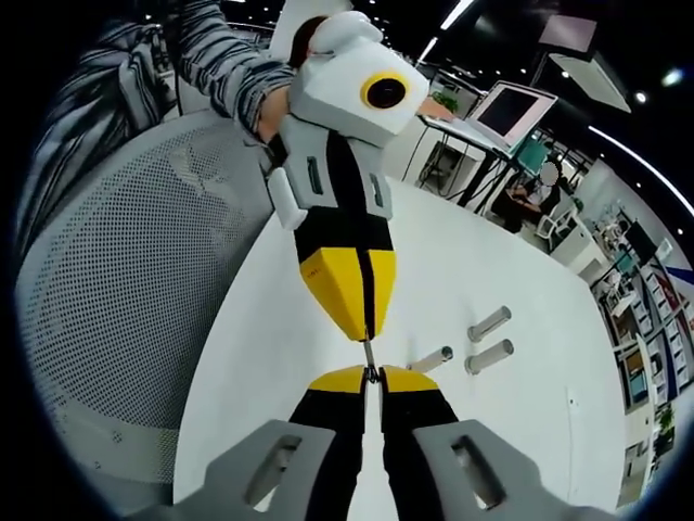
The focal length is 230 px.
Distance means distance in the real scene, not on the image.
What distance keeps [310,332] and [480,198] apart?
203.8cm

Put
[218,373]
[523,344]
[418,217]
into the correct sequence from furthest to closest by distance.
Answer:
[418,217] > [523,344] > [218,373]

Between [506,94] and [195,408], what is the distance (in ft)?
3.147

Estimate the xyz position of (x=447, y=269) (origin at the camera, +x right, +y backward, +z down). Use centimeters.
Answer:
(13.6, -34.6, 0.7)

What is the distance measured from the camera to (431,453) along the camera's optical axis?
0.137ft

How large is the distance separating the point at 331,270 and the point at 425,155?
6.359 feet

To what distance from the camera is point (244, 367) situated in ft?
0.563

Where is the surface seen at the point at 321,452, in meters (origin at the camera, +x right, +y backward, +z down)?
(-0.010, -0.043, 0.047)

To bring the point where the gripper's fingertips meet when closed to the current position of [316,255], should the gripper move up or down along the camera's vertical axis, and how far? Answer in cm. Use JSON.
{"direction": "up", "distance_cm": 6.6}

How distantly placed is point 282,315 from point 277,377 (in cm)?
6.4

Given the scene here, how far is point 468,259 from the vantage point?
1.260 ft

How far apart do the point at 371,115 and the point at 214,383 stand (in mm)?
238

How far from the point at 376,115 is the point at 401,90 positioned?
0.92 inches

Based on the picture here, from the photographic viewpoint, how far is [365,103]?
0.350ft

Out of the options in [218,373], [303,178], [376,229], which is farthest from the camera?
[218,373]

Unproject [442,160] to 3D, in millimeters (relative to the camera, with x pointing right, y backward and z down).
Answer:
(894, -2217, -1150)

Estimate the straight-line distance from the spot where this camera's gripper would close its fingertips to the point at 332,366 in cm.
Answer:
8.7

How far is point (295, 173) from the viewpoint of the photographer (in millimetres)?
104

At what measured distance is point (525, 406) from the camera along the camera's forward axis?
0.217 metres

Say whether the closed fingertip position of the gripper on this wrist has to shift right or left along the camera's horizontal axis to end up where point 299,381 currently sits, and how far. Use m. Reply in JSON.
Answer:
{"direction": "left", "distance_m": 0.059}

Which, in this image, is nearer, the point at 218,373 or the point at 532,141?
the point at 218,373

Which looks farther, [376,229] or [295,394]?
[295,394]

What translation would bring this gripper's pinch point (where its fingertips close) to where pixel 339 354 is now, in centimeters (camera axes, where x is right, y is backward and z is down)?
(-2.5, -8.5, 2.5)

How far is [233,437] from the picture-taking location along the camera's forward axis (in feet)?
0.415

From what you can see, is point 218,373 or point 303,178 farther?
point 218,373

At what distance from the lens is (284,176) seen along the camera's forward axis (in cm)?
10.3

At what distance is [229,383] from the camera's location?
0.513 ft
